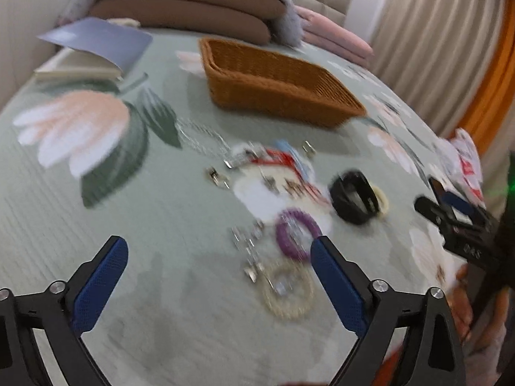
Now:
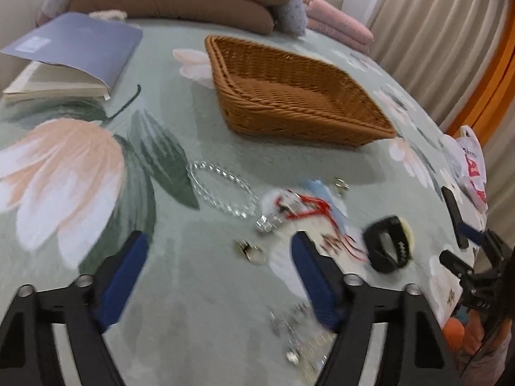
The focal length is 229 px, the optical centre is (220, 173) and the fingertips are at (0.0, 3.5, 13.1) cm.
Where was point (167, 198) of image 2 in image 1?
[158, 141]
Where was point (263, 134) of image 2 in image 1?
[242, 107]
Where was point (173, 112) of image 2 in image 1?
[171, 91]
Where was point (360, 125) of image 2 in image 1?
[329, 102]
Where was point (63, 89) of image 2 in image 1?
[85, 71]
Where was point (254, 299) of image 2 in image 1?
[219, 214]
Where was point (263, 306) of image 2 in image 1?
[225, 220]
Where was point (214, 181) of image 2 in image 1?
[196, 134]
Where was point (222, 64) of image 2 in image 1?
[209, 55]
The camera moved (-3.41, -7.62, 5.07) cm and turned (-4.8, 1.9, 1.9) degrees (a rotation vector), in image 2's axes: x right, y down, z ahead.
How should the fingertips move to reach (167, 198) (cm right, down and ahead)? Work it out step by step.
In image 1: (158, 141)
Lens distortion: small
With the camera's turn undone = (158, 141) rotated by (4.8, -1.9, -1.9) degrees = (147, 123)
Disparity in y = 123 - 198 = -75 px
Pixels from centre = 123 - 173 = -50 px
Depth = (focal length * move down - pixels from centre * move ahead) / disparity = (229 * (-7.62) - (-50) * 5.07) / (-75) = (-1744.98 - (-253.5)) / (-75) = -1491.48 / (-75) = 19.9 cm
Right of the camera ≈ -4.8 cm
Down from the camera ≈ 2.3 cm
Offset = (right, down, depth) - fingertips = (-4.8, 2.3, 19.9) - (0.0, 3.5, 13.1) = (-4.8, -1.2, 6.8) cm
Would closing now pinch that exact spot? no
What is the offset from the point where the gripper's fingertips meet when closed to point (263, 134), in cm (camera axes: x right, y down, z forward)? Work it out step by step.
In image 1: (242, 107)
Lens distortion: small
With the camera's turn undone = (242, 107) rotated by (4.8, -1.9, -1.9) degrees = (232, 85)
Disparity in y = 85 - 134 = -49 px
Pixels from centre = 85 - 173 = -88 px
Depth = (focal length * move down - pixels from centre * move ahead) / disparity = (229 * (-7.62) - (-88) * 5.07) / (-49) = (-1744.98 - (-446.16)) / (-49) = -1298.82 / (-49) = 26.5 cm
Right of the camera = (x - centre x) * depth / focal length = (263 - 220) * 26.5 / 229 = 5.0 cm
Down from the camera = (y - centre y) * depth / focal length = (134 - 173) * 26.5 / 229 = -4.5 cm
Offset = (right, down, depth) - fingertips = (5.0, -4.5, 26.5) - (0.0, 3.5, 13.1) = (5.0, -8.0, 13.4) cm
Would closing now pinch that exact spot? no
